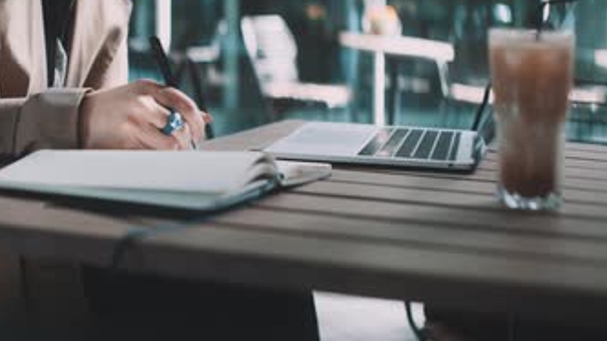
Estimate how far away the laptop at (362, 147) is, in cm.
128.0
